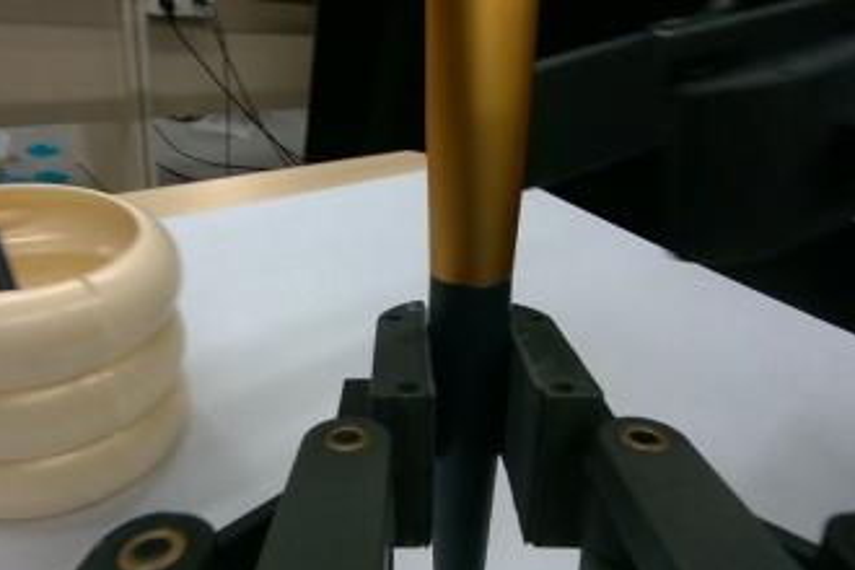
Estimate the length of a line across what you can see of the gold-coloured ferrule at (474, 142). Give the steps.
True size: about 1.4 cm
Edge pixels: (428, 142), (527, 142)
Size in the image = 527 - 428 = 99 px
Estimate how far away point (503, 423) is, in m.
0.098
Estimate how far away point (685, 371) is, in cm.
37.4
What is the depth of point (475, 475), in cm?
10.2
